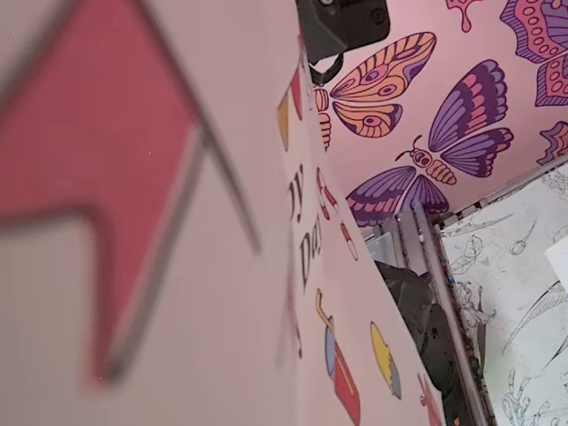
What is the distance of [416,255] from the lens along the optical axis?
766 mm

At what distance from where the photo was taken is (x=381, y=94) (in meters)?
0.752

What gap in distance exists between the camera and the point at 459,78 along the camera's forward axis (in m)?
0.732

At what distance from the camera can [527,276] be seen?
0.619 metres

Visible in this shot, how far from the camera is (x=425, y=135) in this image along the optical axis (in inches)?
30.79

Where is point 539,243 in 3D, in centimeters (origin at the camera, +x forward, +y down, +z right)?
(64.2, 3.3, 31.2)

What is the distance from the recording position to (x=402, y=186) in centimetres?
83.0

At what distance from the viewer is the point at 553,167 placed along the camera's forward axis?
2.415 ft

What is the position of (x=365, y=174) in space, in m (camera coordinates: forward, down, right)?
(0.821, -0.059, 0.128)

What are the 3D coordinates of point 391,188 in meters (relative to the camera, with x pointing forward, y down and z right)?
(0.833, -0.038, 0.171)

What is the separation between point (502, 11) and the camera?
0.683 m

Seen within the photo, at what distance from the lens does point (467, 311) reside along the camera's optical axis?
0.640 metres

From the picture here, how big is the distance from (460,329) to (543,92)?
344mm
